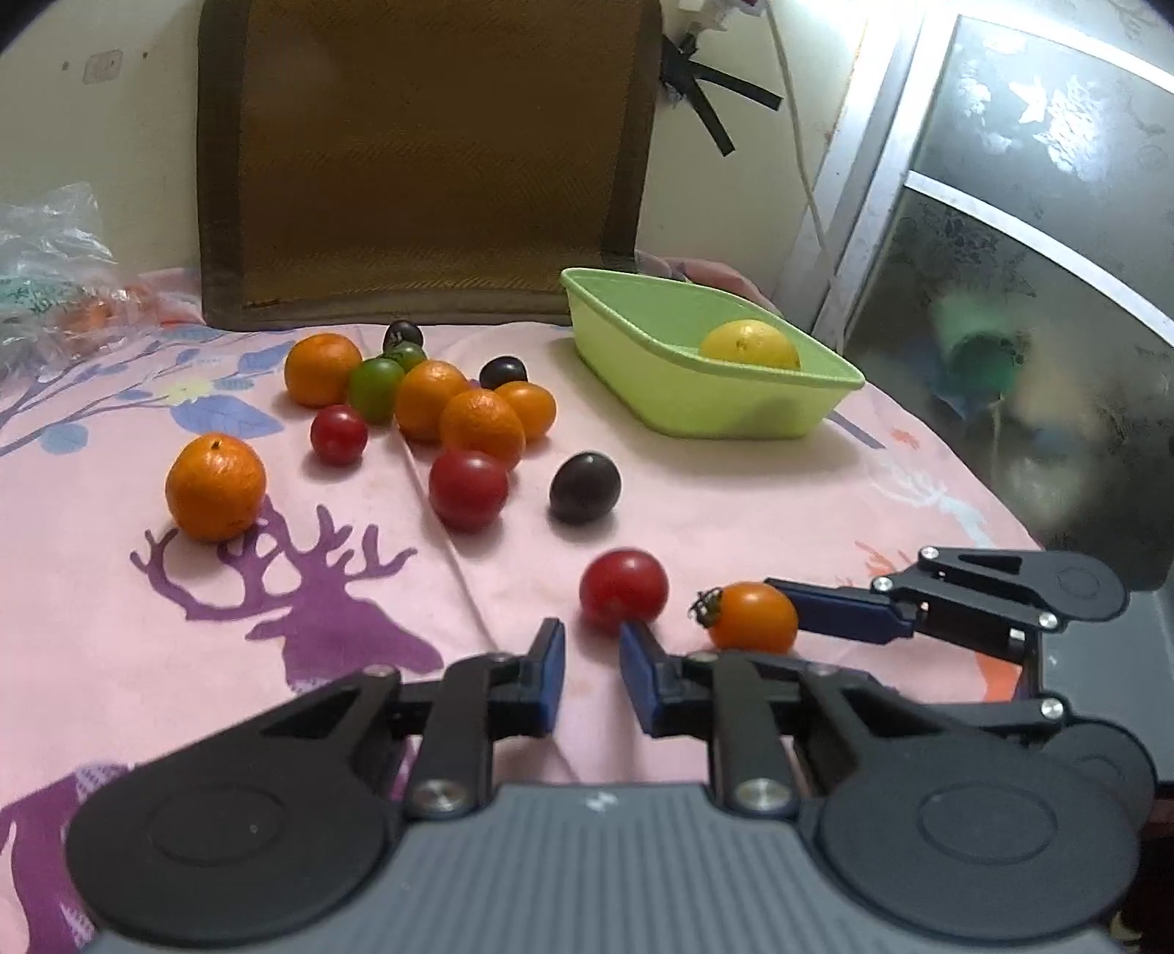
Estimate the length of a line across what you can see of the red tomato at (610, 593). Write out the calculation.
Real size ≈ 3.0 cm
Endpoints: (579, 606), (665, 571)
Size in pixels = √((665 - 579)² + (606 - 571)²) = 93 px
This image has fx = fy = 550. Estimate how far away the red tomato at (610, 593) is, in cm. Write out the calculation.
Depth = focal length · real size / size in pixels = 550 · 3.0 / 93 = 17.7 cm
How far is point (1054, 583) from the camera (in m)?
0.146
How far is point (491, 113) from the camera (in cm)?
34.9
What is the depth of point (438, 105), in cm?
32.6
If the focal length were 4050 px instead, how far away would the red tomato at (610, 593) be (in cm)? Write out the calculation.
Depth = focal length · real size / size in pixels = 4050 · 3.0 / 93 = 130.6 cm
